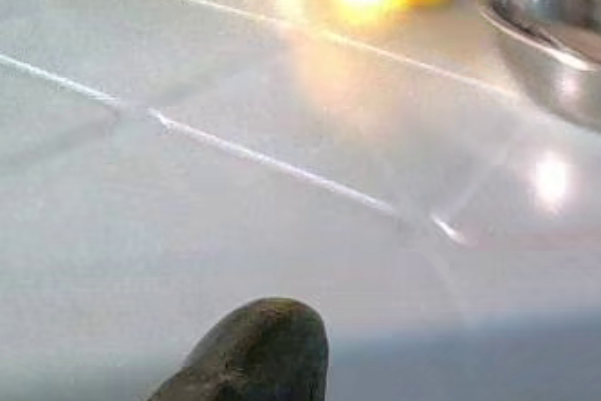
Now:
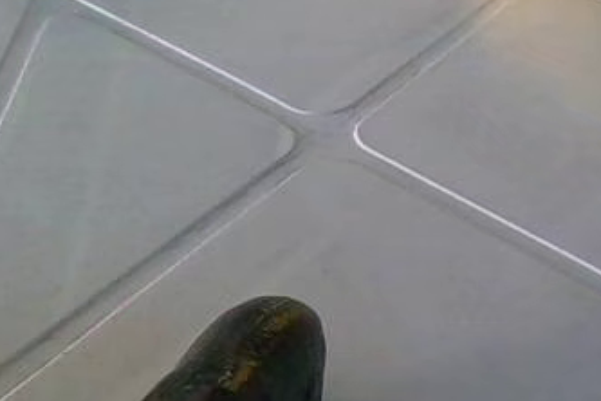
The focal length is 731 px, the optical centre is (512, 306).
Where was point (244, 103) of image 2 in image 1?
[81, 97]
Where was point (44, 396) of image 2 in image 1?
out of view
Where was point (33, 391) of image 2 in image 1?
out of view
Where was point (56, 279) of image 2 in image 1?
out of view
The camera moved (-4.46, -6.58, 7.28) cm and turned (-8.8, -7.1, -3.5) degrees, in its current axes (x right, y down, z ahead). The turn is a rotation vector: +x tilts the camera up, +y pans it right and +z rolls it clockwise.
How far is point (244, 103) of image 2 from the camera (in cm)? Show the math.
In image 1: (81, 97)
Lens distortion: small
With the camera's turn undone = (81, 97) rotated by (8.8, 7.1, 3.5) degrees = (191, -37)
Parallax in y = -37 - 103 = -140 px
Pixels from centre = -37 - 306 = -343 px
Depth = (focal length * move down - pixels from centre * move ahead) / parallax = (731 * (-6.58) - (-343) * 7.28) / (-140) = (-4809.98 - (-2497.04)) / (-140) = -2312.94 / (-140) = 16.5 cm
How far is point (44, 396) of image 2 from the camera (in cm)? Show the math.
In image 1: out of view, so can't triangulate
Estimated depth ≈ 10.2 cm
